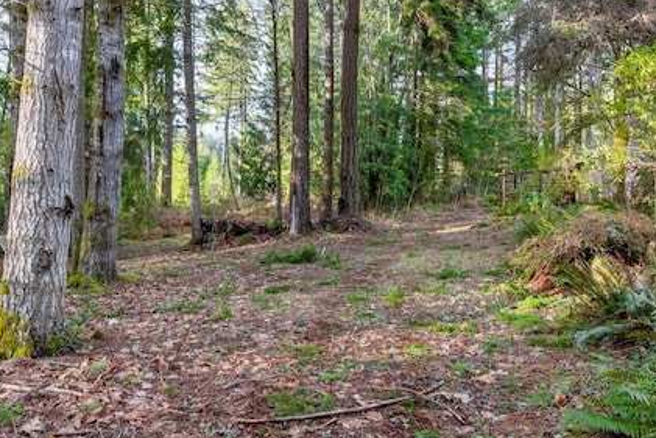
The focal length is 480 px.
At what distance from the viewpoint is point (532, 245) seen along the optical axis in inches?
210

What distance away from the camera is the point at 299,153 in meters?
9.35

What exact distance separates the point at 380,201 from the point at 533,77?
500cm

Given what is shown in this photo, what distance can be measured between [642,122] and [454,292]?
331cm

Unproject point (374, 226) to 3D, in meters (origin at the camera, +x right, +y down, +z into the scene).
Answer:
(1.00, 0.14, 10.38)

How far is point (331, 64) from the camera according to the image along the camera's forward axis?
10.7 meters

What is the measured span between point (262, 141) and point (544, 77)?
10082mm

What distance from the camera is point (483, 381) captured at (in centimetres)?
276

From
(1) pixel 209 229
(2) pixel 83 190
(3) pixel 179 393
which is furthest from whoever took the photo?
(1) pixel 209 229

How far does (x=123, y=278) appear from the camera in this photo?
5.63 m

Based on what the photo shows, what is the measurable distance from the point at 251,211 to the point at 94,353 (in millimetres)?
11125

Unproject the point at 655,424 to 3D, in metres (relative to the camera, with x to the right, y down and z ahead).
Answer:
(1.24, 0.77, 1.92)

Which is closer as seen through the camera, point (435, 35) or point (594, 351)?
point (594, 351)

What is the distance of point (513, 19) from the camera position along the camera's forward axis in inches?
417

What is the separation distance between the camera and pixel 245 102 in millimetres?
19598

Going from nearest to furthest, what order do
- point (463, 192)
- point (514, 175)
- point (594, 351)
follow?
point (594, 351) < point (514, 175) < point (463, 192)

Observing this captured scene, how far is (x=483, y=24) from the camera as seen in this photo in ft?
39.7

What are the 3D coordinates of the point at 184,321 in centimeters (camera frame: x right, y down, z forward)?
(-118, 83, 398)

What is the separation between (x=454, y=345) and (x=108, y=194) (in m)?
3.99

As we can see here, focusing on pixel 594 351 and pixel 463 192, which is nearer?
pixel 594 351

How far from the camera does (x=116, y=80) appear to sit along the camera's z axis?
5007 millimetres

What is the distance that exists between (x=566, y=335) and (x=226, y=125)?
72.5 feet

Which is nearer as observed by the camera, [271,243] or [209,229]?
[271,243]
